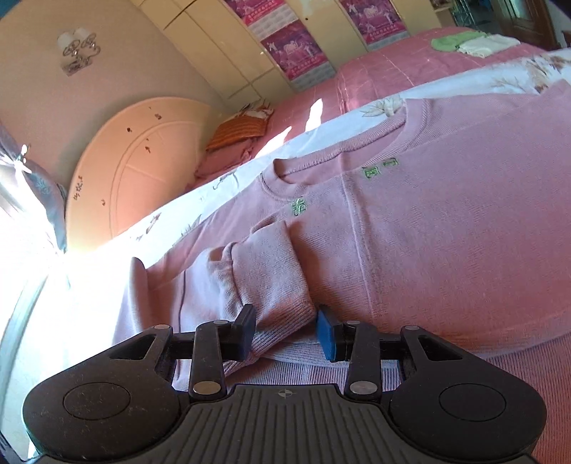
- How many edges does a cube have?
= Twelve edges
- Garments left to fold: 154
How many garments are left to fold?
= There are 154 garments left to fold.
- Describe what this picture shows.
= A black two-fingered gripper is over a mauve garment laid out on a patterned white sheet, with a beige curved panel and a wall light in the background.
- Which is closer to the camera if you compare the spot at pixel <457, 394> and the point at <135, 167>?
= spot at pixel <457, 394>
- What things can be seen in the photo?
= A mauve garment, a patterned white sheet, a pinkish cover, an orange striped item, a wall light and a black gripper are in view.
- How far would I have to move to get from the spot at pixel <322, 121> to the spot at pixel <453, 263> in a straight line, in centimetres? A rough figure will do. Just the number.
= 112
